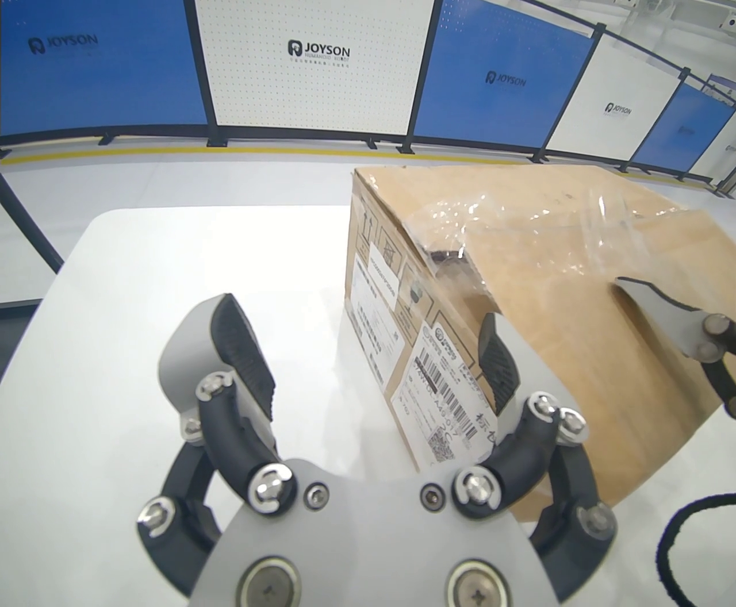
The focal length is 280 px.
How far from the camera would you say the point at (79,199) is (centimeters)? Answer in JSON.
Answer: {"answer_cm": 134.2}
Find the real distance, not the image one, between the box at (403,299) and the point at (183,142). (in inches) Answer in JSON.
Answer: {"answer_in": 98.5}
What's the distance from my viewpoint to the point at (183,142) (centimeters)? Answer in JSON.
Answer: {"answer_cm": 189.5}
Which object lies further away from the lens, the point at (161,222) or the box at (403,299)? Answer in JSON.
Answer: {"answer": "point at (161,222)"}
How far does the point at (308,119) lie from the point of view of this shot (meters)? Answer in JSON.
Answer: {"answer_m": 2.029}
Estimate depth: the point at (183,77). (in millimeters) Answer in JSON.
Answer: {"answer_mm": 1613}
